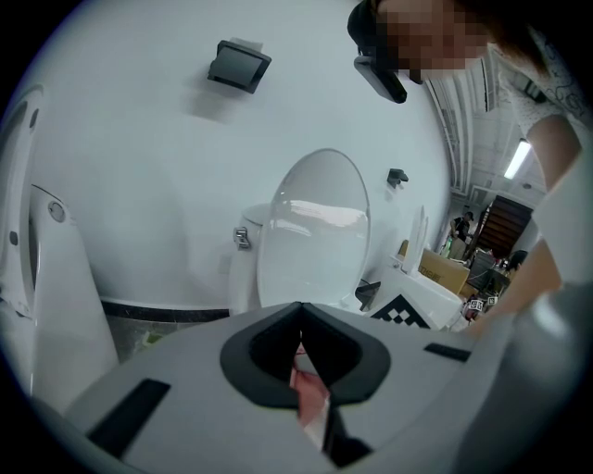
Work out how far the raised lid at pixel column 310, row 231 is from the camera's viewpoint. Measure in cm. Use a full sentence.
The z-distance from the camera to the raised lid at pixel column 310, row 231 is 31.6 centimetres.
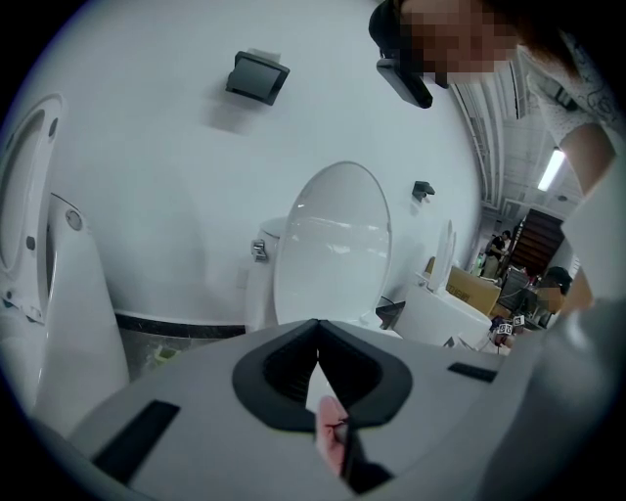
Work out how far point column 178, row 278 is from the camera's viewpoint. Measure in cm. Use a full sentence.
The z-distance from the camera to point column 178, row 278 is 44.3 centimetres.
